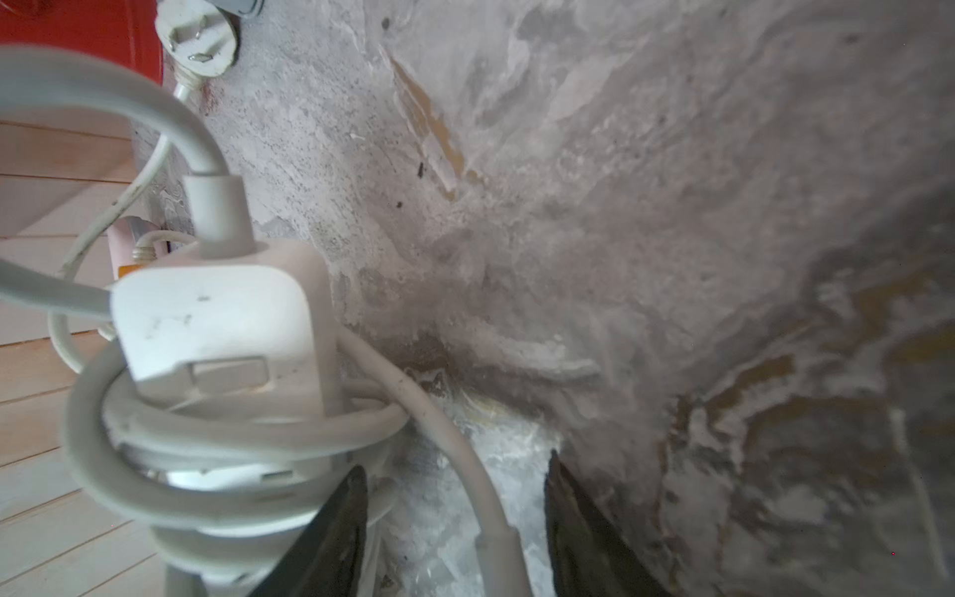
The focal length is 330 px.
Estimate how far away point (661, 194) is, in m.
0.071
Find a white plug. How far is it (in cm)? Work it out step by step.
Location: (194, 28)
Endpoints: (159, 38), (237, 38)
Size in the image = 237 - 159 = 78 px
Physical size ≈ 4.0 cm
Distance = focal length × physical size / size in the image = 330 × 4.0 / 78 = 16.9 cm
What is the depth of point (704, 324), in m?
0.070
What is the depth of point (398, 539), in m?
0.157
